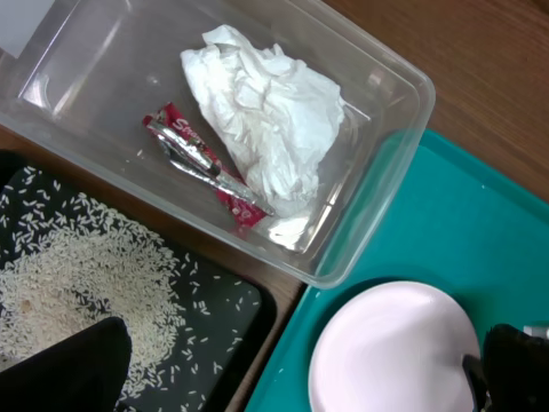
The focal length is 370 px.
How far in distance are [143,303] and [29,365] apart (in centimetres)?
29.6

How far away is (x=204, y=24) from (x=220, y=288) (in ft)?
0.819

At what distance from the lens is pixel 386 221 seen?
378 mm

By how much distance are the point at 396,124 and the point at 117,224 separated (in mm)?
266

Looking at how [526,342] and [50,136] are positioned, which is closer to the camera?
[526,342]

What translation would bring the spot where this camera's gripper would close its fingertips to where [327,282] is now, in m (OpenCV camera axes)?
(0.030, 0.021, 0.170)

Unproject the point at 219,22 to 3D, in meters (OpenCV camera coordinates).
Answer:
(-0.052, -0.174, 0.358)

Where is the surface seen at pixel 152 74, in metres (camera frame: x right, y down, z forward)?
(-0.111, -0.120, 0.352)

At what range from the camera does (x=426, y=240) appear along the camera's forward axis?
0.383 m

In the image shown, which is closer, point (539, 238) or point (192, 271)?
point (192, 271)

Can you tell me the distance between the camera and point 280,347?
360 mm

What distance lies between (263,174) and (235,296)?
0.124 m

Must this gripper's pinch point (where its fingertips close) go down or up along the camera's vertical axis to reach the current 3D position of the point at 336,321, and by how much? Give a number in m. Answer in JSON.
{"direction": "down", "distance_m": 0.080}

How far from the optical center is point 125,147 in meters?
0.348

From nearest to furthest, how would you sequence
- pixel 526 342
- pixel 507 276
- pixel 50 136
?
1. pixel 526 342
2. pixel 50 136
3. pixel 507 276

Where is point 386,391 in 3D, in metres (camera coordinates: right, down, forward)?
(0.116, 0.193, 0.373)

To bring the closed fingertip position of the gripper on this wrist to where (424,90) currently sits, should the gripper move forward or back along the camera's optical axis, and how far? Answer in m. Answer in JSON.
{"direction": "forward", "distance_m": 0.182}

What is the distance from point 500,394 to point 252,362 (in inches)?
12.05

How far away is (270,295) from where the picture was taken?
1.196 ft

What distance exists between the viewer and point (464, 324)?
38.2 cm

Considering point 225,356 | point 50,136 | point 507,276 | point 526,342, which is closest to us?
point 526,342

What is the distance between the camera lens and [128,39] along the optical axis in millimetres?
350

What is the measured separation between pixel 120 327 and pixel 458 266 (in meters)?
0.379

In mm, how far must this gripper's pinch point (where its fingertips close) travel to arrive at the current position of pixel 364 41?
248

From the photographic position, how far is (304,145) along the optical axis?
0.334m

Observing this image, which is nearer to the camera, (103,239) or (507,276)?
(103,239)

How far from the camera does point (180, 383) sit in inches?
13.91
